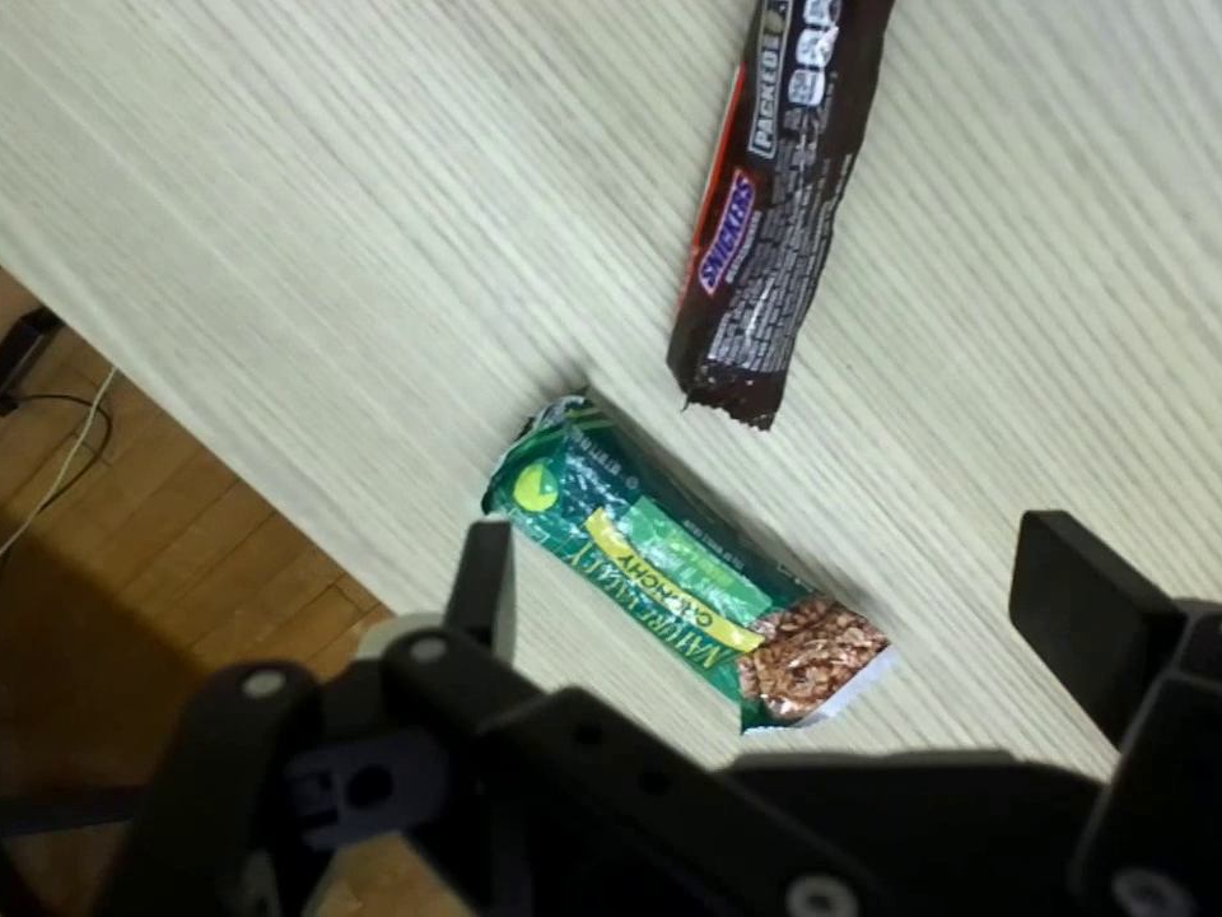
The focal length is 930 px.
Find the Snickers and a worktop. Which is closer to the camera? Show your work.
Snickers: pixel (779, 215), depth ≈ 22.9 cm
Worktop: pixel (275, 294), depth ≈ 27.6 cm
Compare the depths: 22.9 < 27.6
Closer: Snickers
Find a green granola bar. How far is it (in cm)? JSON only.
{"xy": [672, 577], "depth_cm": 27.7}
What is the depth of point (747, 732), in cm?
32.8
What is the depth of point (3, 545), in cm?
119.7
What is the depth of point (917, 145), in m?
0.247
